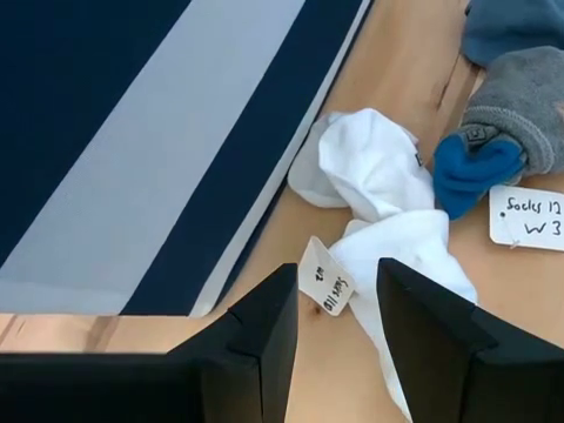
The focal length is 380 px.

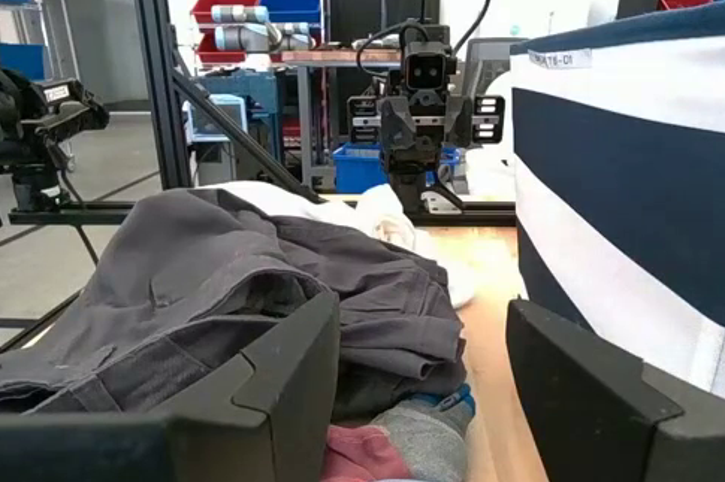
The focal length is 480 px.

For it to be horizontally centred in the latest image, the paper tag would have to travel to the left.
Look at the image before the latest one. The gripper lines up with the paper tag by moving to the right.
